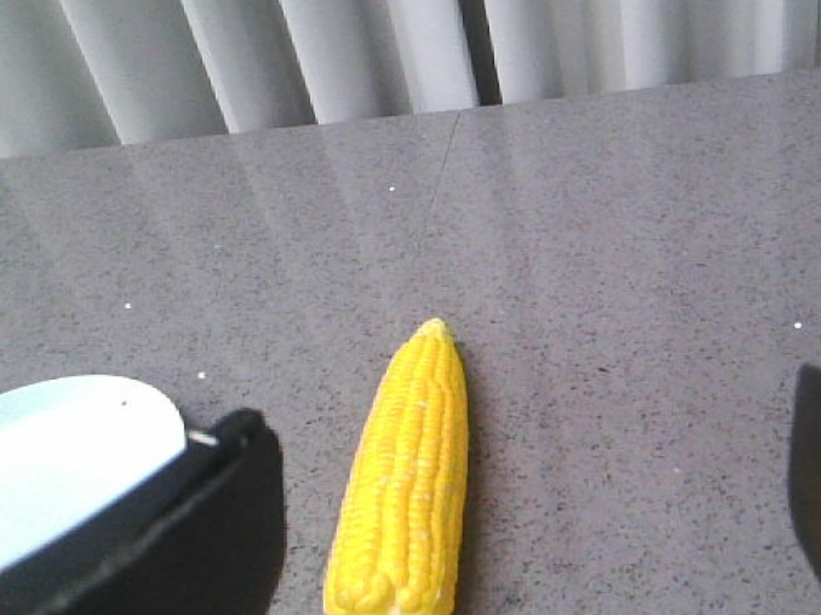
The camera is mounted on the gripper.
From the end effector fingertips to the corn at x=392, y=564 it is 0.201 m.
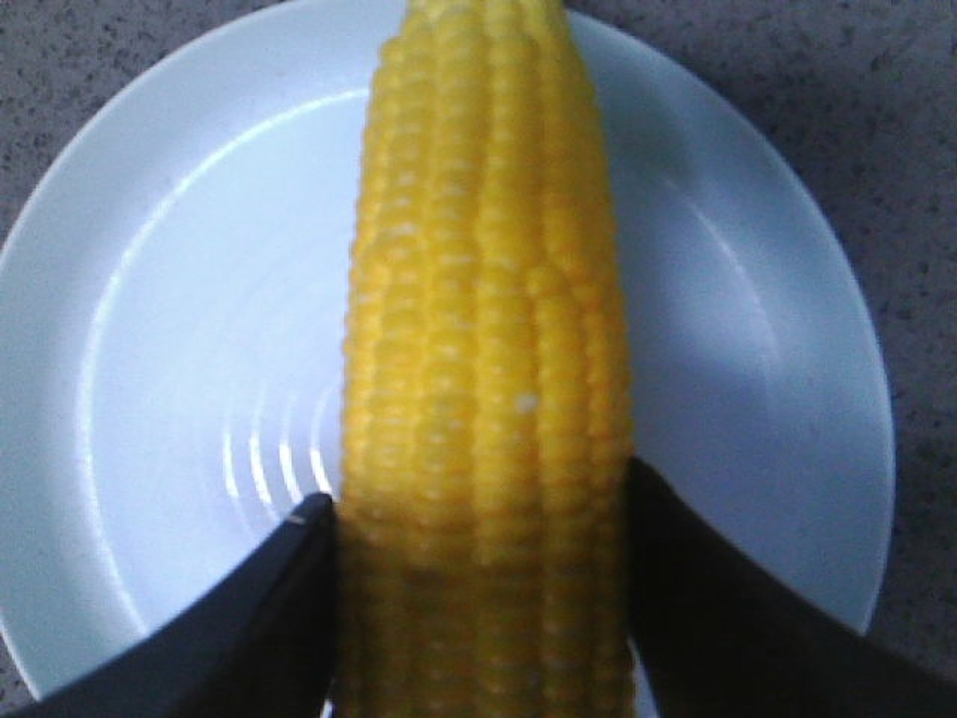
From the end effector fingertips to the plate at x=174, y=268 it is 0.099 m.
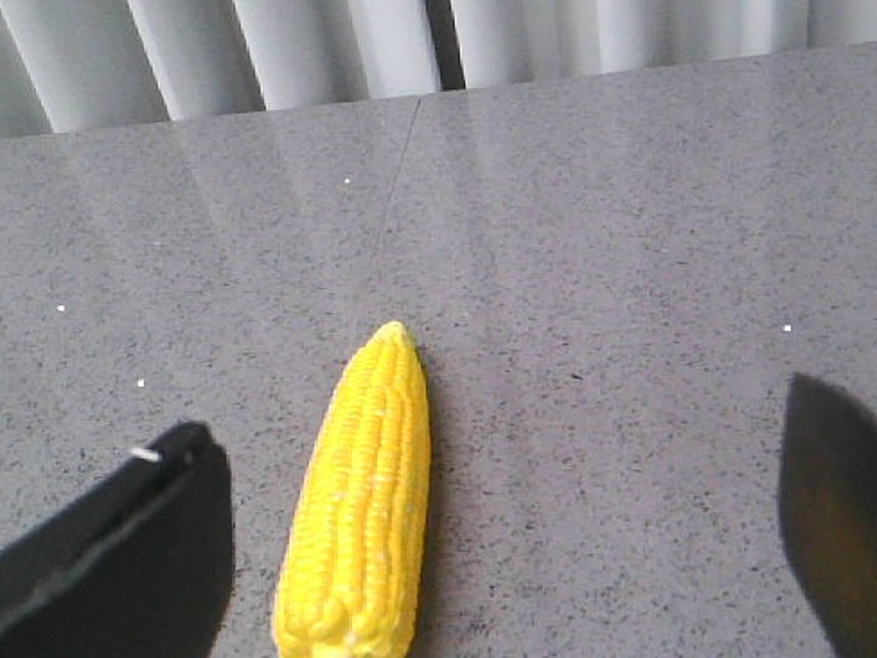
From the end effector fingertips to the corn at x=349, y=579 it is 0.200 m.
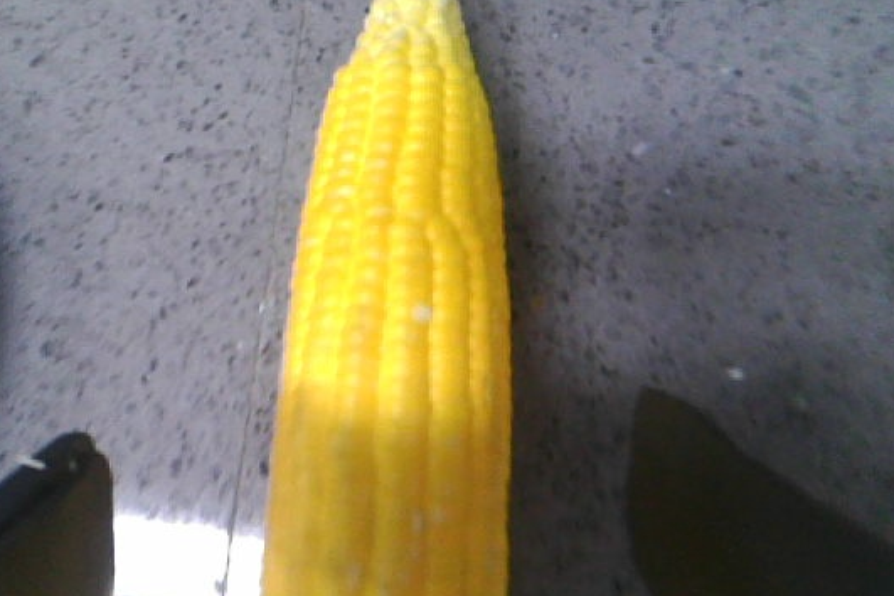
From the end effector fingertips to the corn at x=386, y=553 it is 0.033 m.
